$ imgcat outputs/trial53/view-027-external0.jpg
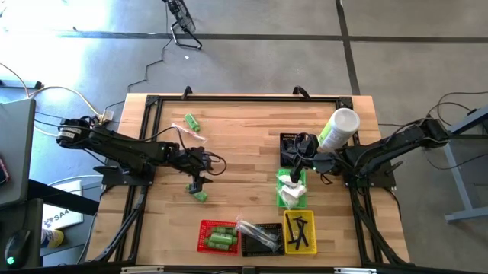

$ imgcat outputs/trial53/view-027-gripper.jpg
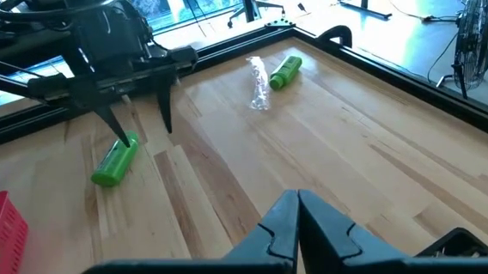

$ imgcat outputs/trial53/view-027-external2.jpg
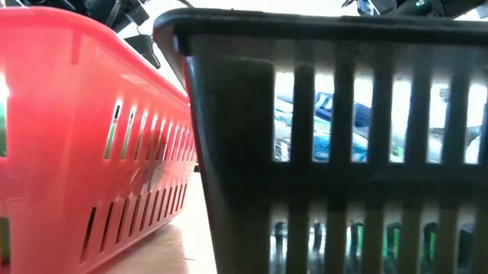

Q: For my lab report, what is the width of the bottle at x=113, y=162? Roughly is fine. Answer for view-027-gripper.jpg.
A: Probably around 4cm.
